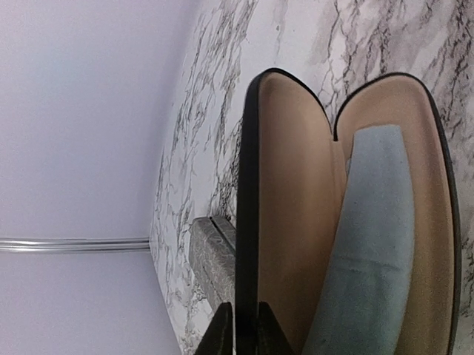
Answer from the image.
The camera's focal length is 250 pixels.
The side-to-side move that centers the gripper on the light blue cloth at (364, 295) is 6 cm right.
